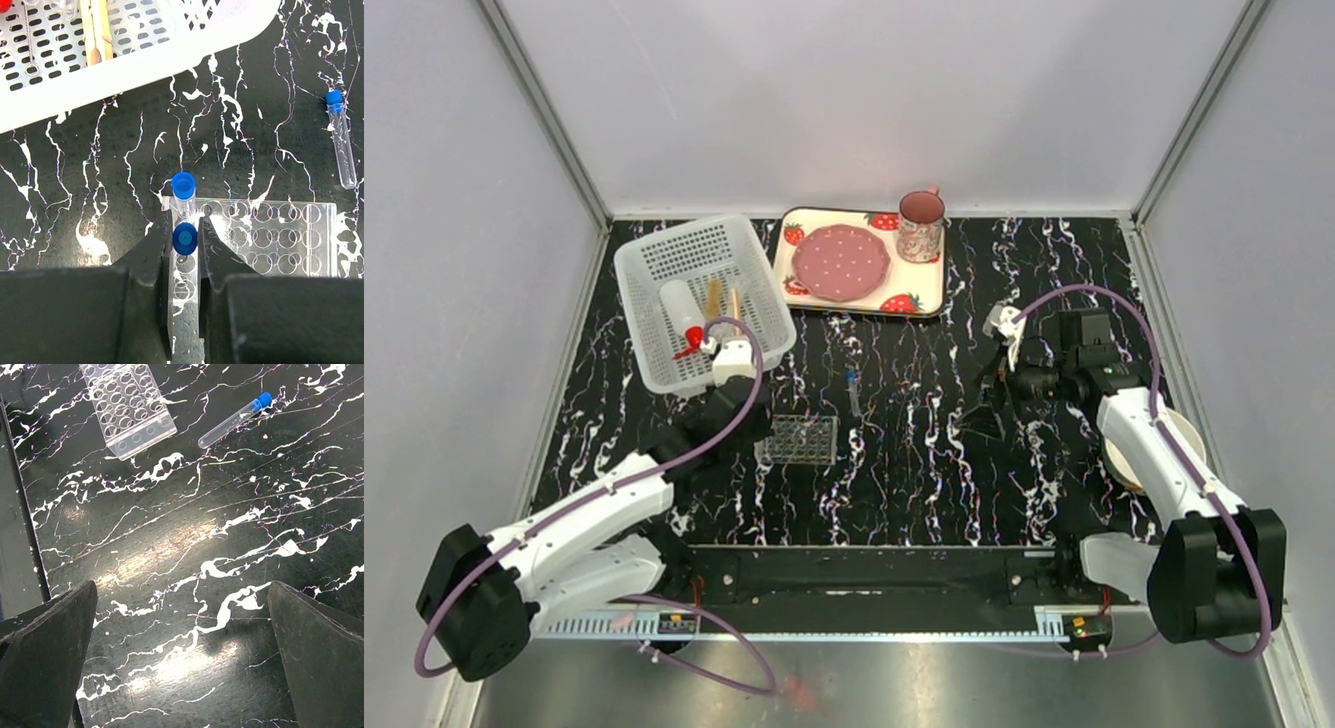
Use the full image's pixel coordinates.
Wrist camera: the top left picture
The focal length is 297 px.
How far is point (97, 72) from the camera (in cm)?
14.2
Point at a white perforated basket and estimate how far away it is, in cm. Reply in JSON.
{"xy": [137, 68], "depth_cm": 14.5}
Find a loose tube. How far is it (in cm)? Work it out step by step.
Location: (341, 144)
Edge pixels: (333, 91), (350, 188)
Apparent size = sqrt((350 - 333)^2 + (188 - 91)^2) = 98 px
Physical size: about 8.8 cm
Depth = focal length * physical size / apparent size = 297 * 8.8 / 98 = 26.7 cm
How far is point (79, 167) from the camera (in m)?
0.240
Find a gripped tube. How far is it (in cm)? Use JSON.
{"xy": [185, 240], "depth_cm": 12.7}
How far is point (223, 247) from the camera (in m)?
0.100
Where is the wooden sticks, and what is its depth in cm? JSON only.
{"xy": [97, 30], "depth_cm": 22.2}
